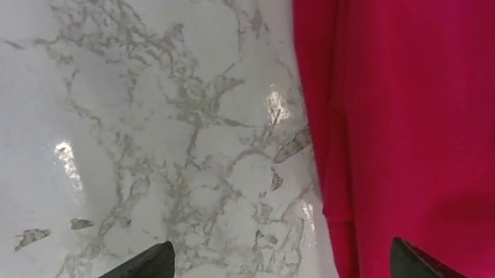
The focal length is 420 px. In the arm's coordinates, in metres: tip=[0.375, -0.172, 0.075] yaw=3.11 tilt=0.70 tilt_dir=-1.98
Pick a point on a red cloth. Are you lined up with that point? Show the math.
Red cloth: pixel (446, 49)
Going straight down, the gripper lands at: (243, 205)
Gap right in the image ≈ 0.083 m
Gap up in the image ≈ 0.072 m
Image right, in the arm's axes = (cos(yaw), sin(yaw)) = (cos(3.11), sin(3.11)) = (-1.000, 0.032)
Image up, in the arm's axes = (-sin(yaw), cos(yaw)) = (-0.032, -1.000)
Move = gap right × image right + gap up × image up = 0.083 × (-1.000, 0.032) + 0.072 × (-0.032, -1.000) = (-0.085, -0.069) m
New position = tip + move = (0.375, -0.172) + (-0.085, -0.069) = (0.290, -0.241) m
Distance to move = √((-0.085)² + (-0.069)²) = 0.109 m
Lined up (within 0.02 m)? 0.109 ≥ 0.02, so no
